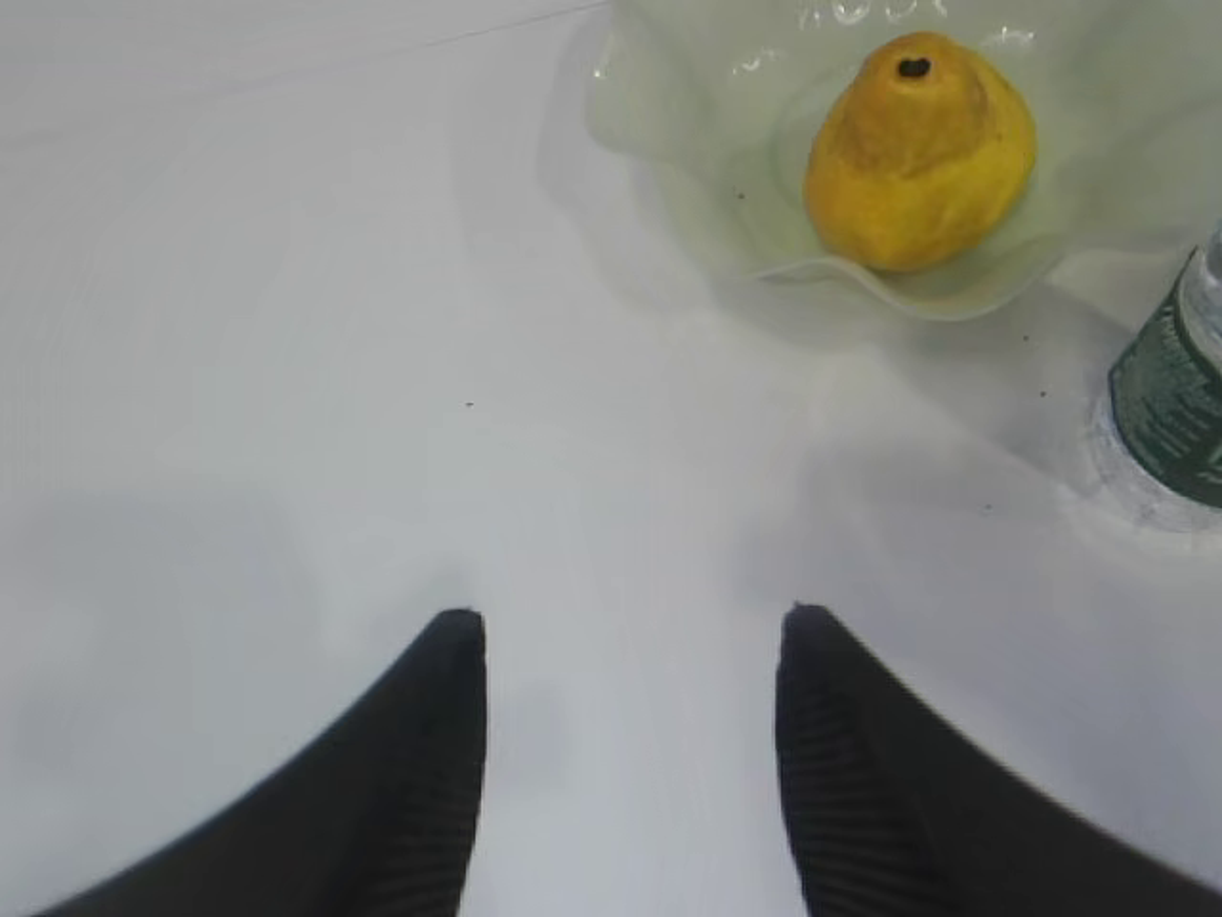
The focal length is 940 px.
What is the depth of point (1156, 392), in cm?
24.8
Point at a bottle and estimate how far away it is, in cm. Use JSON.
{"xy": [1156, 425], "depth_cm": 25.3}
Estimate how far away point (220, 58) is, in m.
0.45
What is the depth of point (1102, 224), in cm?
30.8
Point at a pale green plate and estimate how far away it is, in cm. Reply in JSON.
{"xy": [715, 90], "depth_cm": 37.6}
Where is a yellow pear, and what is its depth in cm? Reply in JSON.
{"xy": [923, 157], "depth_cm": 28.5}
